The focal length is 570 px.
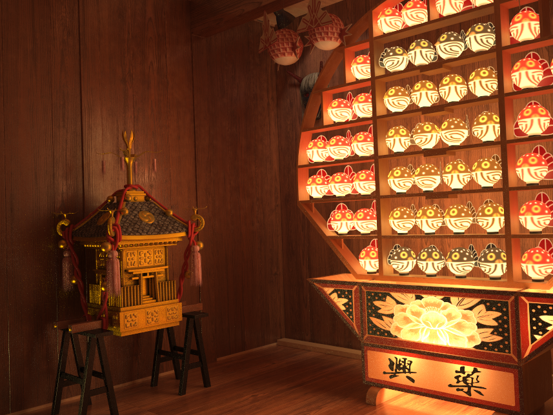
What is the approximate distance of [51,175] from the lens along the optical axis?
10.8 feet

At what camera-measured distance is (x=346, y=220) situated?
10.9ft

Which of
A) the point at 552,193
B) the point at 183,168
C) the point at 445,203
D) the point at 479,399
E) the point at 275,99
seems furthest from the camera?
the point at 275,99

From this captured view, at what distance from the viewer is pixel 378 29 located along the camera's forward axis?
10.4 ft

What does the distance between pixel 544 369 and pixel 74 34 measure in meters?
3.12

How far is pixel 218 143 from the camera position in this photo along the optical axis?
4.13 m

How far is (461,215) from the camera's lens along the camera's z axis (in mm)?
2772

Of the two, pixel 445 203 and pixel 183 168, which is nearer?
pixel 445 203

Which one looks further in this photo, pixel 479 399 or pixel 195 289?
pixel 195 289

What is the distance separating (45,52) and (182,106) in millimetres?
935

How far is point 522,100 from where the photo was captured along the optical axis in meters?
3.15

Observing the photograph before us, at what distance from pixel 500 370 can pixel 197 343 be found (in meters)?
1.71

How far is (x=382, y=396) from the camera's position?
116 inches

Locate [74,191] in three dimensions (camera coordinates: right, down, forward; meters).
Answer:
(-1.16, -0.09, 3.38)

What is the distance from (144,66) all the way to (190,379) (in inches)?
79.0

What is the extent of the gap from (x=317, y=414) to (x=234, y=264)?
1.57 m

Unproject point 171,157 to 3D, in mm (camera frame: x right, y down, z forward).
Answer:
(-699, -332, 3851)

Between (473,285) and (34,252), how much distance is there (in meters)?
2.33

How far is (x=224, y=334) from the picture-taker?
4.11 meters

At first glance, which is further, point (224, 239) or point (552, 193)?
point (224, 239)

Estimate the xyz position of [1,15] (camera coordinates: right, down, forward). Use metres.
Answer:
(-1.47, -1.03, 3.14)

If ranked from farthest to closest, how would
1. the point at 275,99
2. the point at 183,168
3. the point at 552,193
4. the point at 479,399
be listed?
the point at 275,99
the point at 183,168
the point at 552,193
the point at 479,399

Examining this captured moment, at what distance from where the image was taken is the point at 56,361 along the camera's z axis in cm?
327
